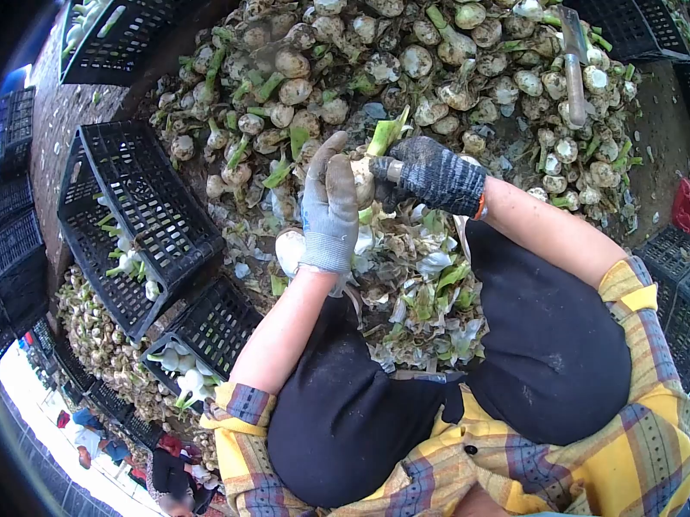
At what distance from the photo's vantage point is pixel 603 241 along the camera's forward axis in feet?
0.561

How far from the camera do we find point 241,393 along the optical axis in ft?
0.718

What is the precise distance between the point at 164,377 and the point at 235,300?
1.135 feet

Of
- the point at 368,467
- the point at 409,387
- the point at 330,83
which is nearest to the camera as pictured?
the point at 368,467

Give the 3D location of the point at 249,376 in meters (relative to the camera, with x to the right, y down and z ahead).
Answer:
(-0.099, 0.118, 0.238)

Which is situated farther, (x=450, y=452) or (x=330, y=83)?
(x=330, y=83)

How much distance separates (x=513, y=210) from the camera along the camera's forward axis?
0.213 metres

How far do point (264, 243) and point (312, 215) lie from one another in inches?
13.10

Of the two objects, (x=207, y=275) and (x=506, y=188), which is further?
(x=207, y=275)

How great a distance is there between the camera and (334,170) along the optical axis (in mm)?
243

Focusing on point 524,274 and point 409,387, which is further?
point 409,387

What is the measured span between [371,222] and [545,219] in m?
0.283

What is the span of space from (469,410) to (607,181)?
1.658 ft

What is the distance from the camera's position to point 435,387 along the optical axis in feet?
1.213

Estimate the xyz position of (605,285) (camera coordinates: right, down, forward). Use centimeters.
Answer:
(24.7, 2.7, 16.1)

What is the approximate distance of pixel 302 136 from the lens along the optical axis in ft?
1.403

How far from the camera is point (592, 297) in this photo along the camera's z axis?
0.151m

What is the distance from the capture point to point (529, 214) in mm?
207

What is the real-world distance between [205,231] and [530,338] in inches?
24.52

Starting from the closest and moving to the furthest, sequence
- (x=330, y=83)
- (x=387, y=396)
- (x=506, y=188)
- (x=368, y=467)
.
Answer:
1. (x=368, y=467)
2. (x=506, y=188)
3. (x=387, y=396)
4. (x=330, y=83)

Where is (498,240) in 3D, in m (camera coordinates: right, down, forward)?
(0.187, -0.022, 0.286)

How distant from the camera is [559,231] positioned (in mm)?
194

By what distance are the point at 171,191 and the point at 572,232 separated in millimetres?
729
